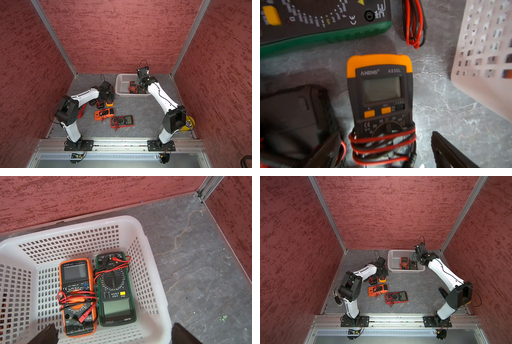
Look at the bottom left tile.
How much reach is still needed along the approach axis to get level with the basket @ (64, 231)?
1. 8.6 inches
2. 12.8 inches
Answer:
1
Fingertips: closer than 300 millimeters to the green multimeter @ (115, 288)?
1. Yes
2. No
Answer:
1
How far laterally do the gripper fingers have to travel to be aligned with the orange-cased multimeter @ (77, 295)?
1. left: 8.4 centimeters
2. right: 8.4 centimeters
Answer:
1
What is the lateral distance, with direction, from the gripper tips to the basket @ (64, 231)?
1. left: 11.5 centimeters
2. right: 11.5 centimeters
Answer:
1
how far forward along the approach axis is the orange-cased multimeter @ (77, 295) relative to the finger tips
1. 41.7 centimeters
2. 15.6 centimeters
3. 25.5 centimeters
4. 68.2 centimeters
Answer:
2
